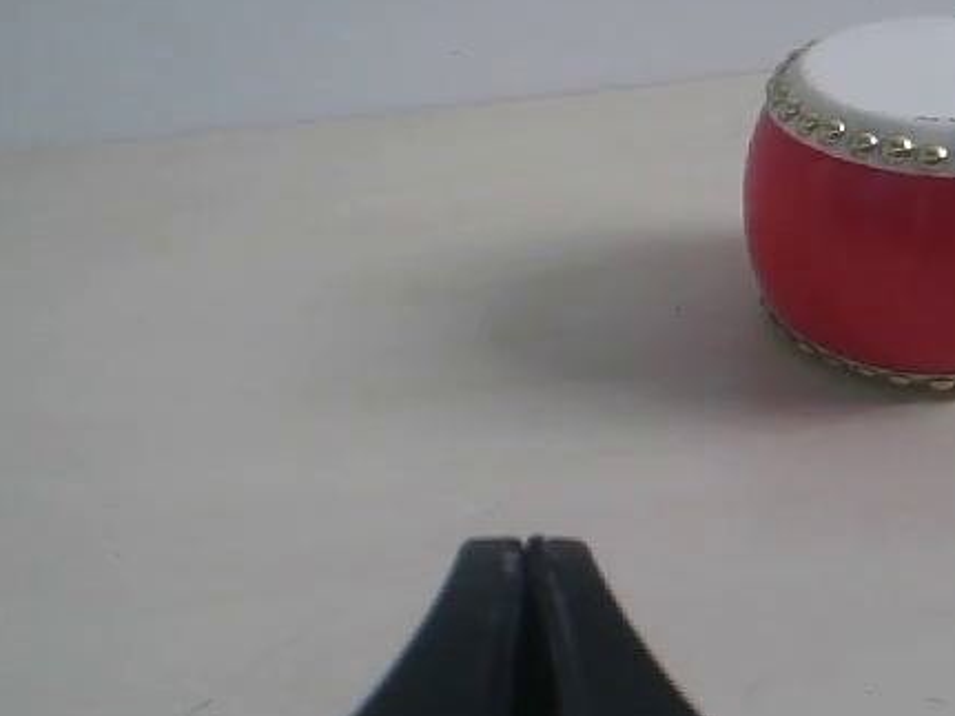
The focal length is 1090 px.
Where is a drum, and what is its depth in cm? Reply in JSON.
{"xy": [942, 171], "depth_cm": 34.4}
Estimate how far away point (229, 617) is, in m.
0.351
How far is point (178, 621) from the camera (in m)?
0.351
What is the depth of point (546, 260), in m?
0.508
